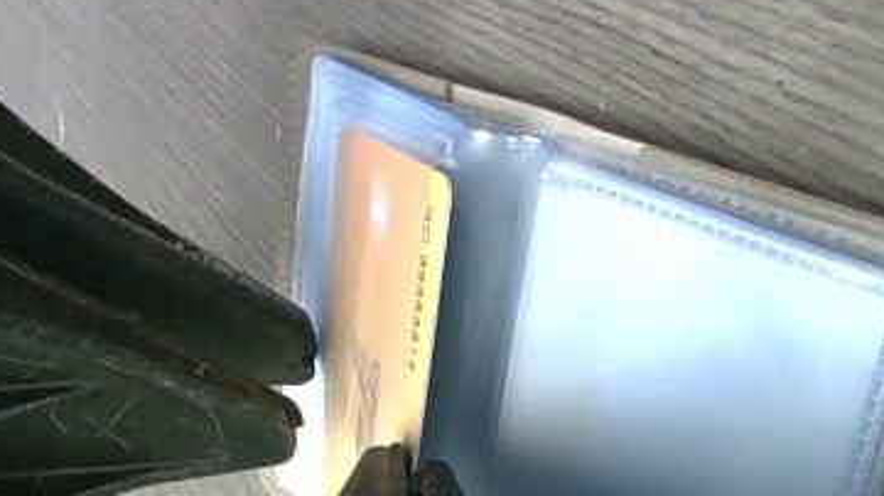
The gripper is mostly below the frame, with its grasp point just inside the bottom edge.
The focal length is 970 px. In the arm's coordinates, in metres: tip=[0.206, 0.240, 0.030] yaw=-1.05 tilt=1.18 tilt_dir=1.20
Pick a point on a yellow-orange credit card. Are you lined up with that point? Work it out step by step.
Yellow-orange credit card: pixel (396, 200)
Where the gripper would land, going straight down: (499, 462)
Offset right in the image ~ -0.009 m
Offset up in the image ~ 0.043 m
Image right, in the arm's axes = (cos(yaw), sin(yaw)) = (cos(-1.05), sin(-1.05)) = (0.498, -0.867)
Image up, in the arm's axes = (-sin(yaw), cos(yaw)) = (0.867, 0.498)
Move = offset right * image right + offset up * image up = -0.009 * (0.498, -0.867) + 0.043 * (0.867, 0.498) = (0.033, 0.029) m
Target = tip + move = (0.206, 0.240) + (0.033, 0.029) = (0.239, 0.269) m
Distance to move = sqrt(0.033**2 + 0.029**2) = 0.044 m
Lined up (within 0.02 m)? 0.044 >= 0.02, so no
